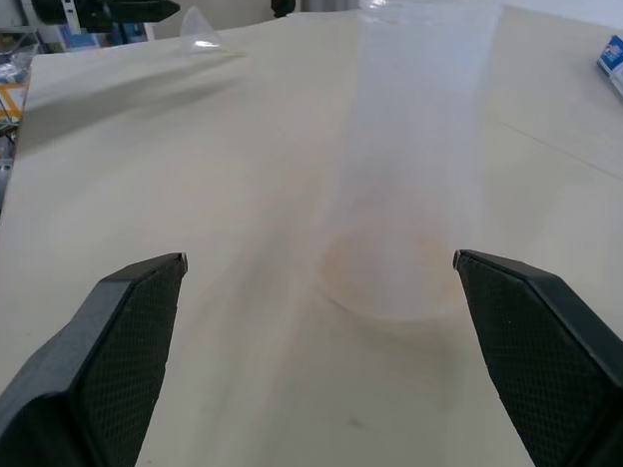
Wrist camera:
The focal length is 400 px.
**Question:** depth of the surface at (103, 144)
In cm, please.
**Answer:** 37.0

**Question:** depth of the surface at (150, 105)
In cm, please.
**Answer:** 43.5

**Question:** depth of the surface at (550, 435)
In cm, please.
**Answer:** 6.6

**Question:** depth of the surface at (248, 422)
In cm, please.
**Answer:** 15.8

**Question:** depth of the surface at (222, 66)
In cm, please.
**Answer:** 52.5

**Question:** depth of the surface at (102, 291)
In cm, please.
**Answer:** 7.0

